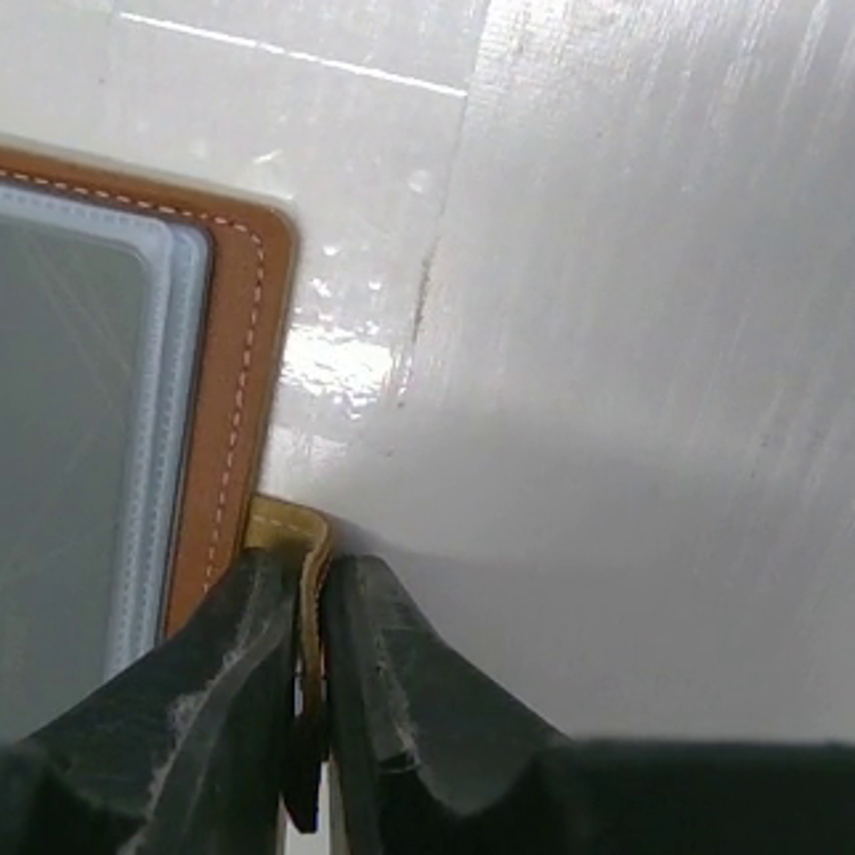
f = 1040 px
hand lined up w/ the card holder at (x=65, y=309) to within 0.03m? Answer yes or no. no
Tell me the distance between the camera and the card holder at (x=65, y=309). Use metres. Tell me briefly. Approximately 0.146m.
